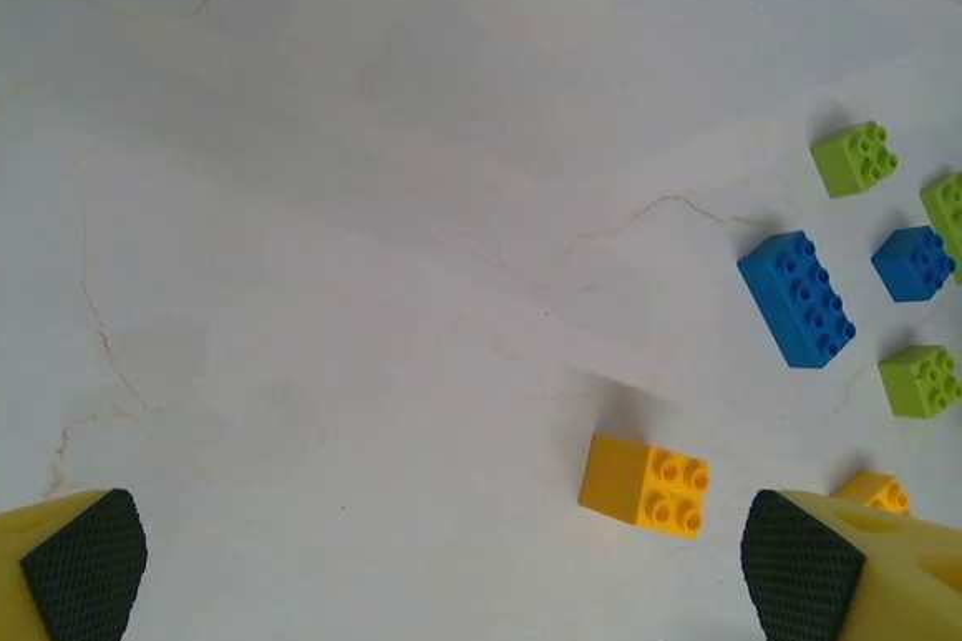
**If the photo is flipped horizontally, on which side of the blue brick at <796, 299> would the orange brick at <642, 482> appear: left or right? Format: JSON**
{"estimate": "right"}

**Measuring horizontal pixel position from the image's left edge, is the orange brick at <642, 482> farther from that edge than the blue brick at <796, 299>? Format: JSON**
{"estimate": "no"}

**If detections are sorted by top-left-origin y in ascending order, which comes first, the orange brick at <642, 482> or the blue brick at <796, 299>? Format: JSON**
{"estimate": "the blue brick"}

